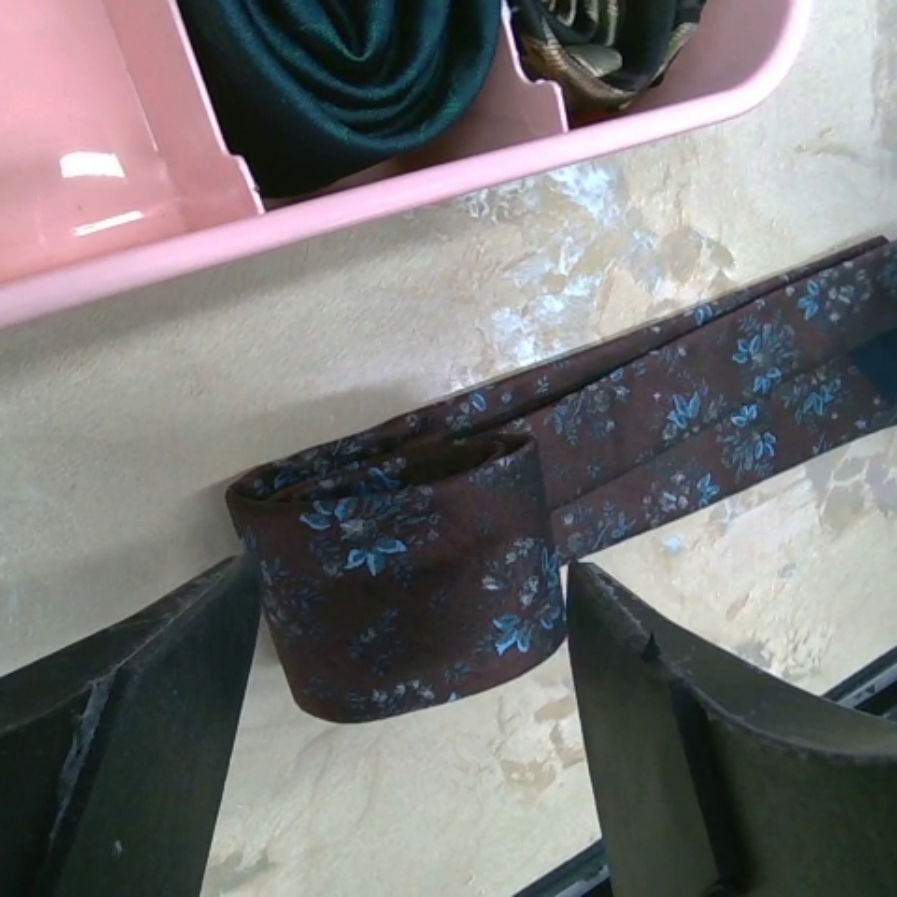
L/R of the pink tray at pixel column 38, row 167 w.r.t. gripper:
left
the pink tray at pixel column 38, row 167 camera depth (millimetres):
163
